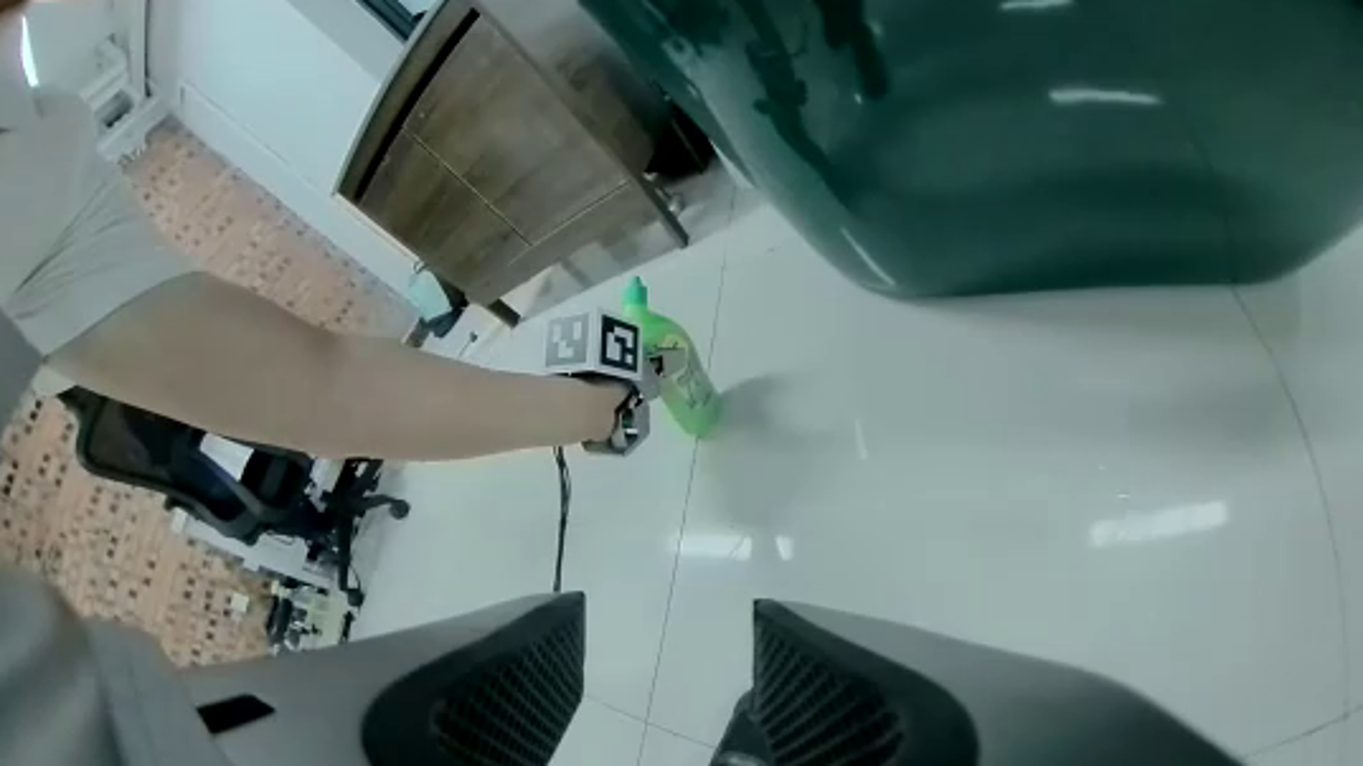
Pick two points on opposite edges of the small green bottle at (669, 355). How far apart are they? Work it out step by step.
True size ~ 24.0 cm
Edge pixels: (630, 277), (707, 432)
Apparent size = sqrt((707 - 630)**2 + (432 - 277)**2) = 173 px
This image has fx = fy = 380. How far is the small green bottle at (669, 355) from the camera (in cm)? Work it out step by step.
Distance from the camera = focal length * true size / apparent size = 380 * 24.0 / 173 = 52.7 cm
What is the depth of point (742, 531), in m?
0.46
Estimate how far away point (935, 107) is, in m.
0.22
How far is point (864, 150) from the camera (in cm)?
29.4
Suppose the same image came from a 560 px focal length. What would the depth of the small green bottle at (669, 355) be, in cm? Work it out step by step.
Distance from the camera = focal length * true size / apparent size = 560 * 24.0 / 173 = 77.7 cm
